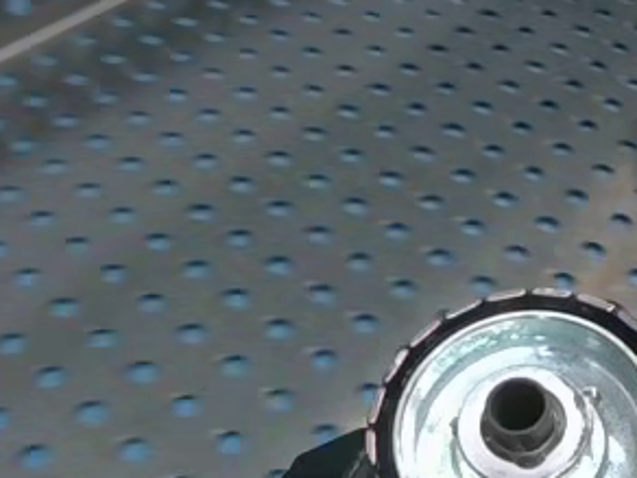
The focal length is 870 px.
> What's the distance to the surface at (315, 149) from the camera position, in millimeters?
Around 292 mm.
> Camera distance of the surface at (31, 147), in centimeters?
Around 30 cm.
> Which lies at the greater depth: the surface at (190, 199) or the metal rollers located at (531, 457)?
The surface at (190, 199).
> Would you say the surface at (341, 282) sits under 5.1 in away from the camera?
No.
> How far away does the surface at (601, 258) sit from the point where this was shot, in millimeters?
Around 249 mm.
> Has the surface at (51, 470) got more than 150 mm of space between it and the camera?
Yes.
